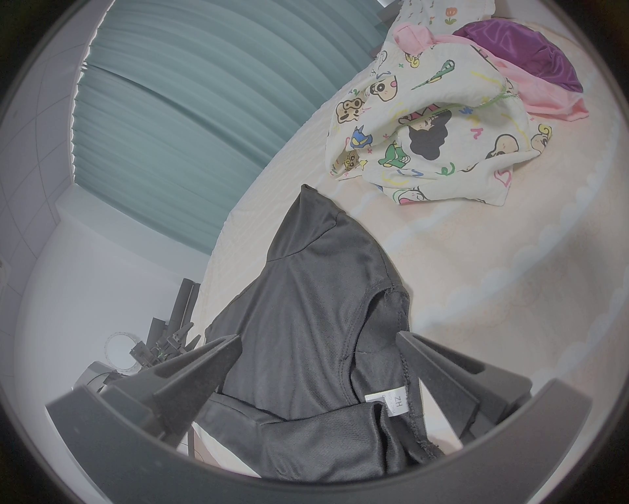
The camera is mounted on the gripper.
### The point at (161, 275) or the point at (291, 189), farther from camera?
The point at (161, 275).

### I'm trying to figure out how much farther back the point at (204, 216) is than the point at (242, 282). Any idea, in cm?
About 142.3 cm.

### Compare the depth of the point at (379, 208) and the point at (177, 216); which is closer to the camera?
The point at (379, 208).

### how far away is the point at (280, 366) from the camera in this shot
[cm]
About 19.0 cm.

